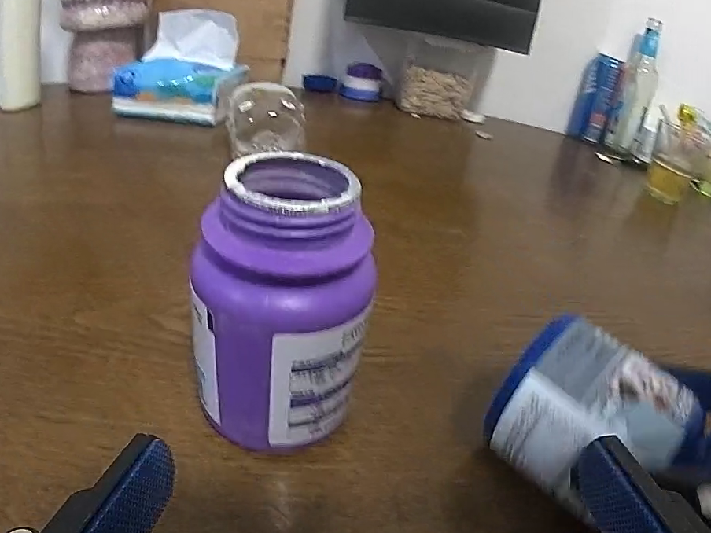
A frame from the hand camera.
The tissue box located at (167,90) appears at a camera distance of 44.7 centimeters.
In real life, the purple jar located at (281,261) is about 10.5 centimeters long.
A grasp on the purple jar located at (281,261) requires a jaw opening of about 5.7 centimeters.
The range from the camera to the purple jar located at (281,261) is 13.4 centimeters.
The vector from the purple jar located at (281,261) to the tissue box located at (167,90) has a length of 42.4 centimeters.
